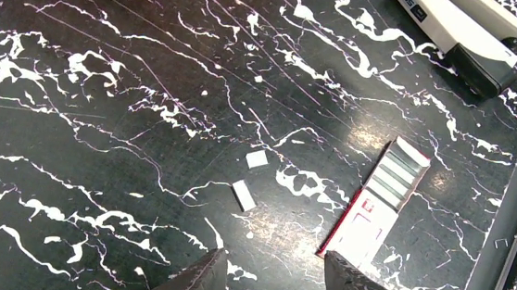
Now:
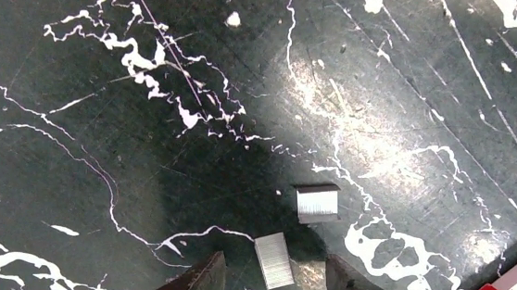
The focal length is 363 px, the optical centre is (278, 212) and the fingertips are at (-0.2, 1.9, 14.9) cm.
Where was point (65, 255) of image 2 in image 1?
[136, 209]
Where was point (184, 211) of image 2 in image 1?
[194, 176]
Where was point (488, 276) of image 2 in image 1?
[357, 187]
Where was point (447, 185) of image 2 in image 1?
[316, 144]
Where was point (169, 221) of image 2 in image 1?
[188, 182]
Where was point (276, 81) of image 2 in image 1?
[225, 112]
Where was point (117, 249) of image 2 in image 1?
[162, 201]
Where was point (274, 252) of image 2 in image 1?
[242, 191]
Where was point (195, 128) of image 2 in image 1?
[194, 136]
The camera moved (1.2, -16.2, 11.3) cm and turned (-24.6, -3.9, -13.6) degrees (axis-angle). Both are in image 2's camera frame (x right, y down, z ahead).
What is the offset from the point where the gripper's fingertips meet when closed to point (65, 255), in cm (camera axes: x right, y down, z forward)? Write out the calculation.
In image 1: (136, 209)
Lens distortion: small
With the camera's turn undone = (136, 209) rotated by (24.6, 3.9, 13.6) degrees = (173, 10)
Parallax in y = 10 - 255 = -245 px
Pixels from centre = 10 - 212 = -202 px
Depth = (focal length * move down - pixels from centre * move ahead) / parallax = (363 * (-16.2) - (-202) * 11.3) / (-245) = (-5880.6 - (-2282.6)) / (-245) = -3598 / (-245) = 14.7 cm
Right of the camera = (x - centre x) * depth / focal length = (65 - 278) * 14.7 / 363 = -8.6 cm
Down from the camera = (y - centre y) * depth / focal length = (255 - 212) * 14.7 / 363 = 1.7 cm
Offset = (right, down, depth) - fingertips = (-8.6, 1.7, 14.7) - (-0.2, 1.9, 14.9) = (-8.4, -0.2, -0.2) cm
Is that point where the fingertips would close? no
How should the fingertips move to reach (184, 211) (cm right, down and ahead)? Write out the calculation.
In image 1: (194, 176)
Lens distortion: small
With the camera's turn undone = (194, 176) rotated by (24.6, 3.9, 13.6) degrees = (241, -17)
Parallax in y = -17 - 211 = -228 px
Pixels from centre = -17 - 212 = -229 px
Depth = (focal length * move down - pixels from centre * move ahead) / parallax = (363 * (-16.2) - (-229) * 11.3) / (-228) = (-5880.6 - (-2587.7)) / (-228) = -3292.9 / (-228) = 14.4 cm
Right of the camera = (x - centre x) * depth / focal length = (184 - 278) * 14.4 / 363 = -3.7 cm
Down from the camera = (y - centre y) * depth / focal length = (211 - 212) * 14.4 / 363 = 0.0 cm
Offset = (right, down, depth) - fingertips = (-3.7, 0.0, 14.4) - (-0.2, 1.9, 14.9) = (-3.5, -1.9, -0.5) cm
Is that point where the fingertips would close? maybe
